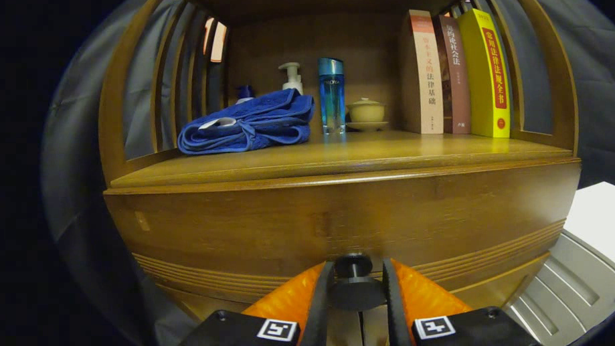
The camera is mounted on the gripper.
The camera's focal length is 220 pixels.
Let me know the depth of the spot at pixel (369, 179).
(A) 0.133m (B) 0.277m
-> (A)
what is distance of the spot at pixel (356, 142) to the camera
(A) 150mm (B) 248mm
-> (B)
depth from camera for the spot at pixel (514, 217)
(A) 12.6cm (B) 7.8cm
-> (A)
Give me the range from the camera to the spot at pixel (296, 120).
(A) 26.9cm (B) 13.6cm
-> (A)
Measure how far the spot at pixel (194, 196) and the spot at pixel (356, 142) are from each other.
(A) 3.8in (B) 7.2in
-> (B)
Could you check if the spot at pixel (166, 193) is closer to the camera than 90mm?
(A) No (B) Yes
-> (A)
